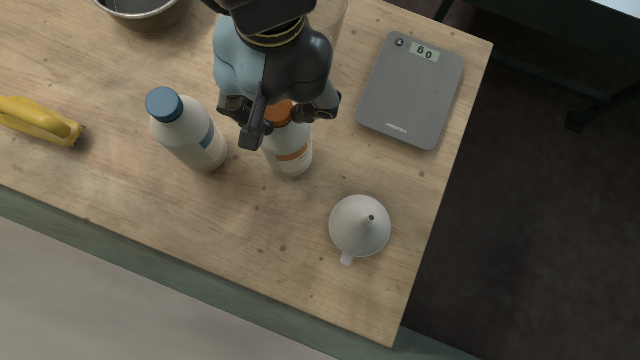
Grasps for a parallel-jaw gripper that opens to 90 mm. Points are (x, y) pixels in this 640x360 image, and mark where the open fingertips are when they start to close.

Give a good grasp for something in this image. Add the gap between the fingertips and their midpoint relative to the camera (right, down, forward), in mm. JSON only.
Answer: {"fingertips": [[147, 121], [180, 90]], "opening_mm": 62, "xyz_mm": [-217, -104, 524]}

